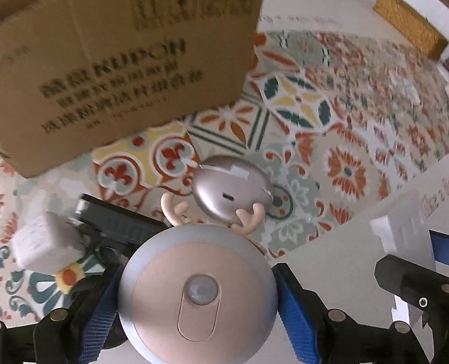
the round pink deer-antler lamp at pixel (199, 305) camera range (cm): 8
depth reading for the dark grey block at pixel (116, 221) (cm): 16
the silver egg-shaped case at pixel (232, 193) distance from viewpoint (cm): 17
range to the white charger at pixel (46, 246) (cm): 12
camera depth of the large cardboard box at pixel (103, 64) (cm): 13
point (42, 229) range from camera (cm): 13
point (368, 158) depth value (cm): 24
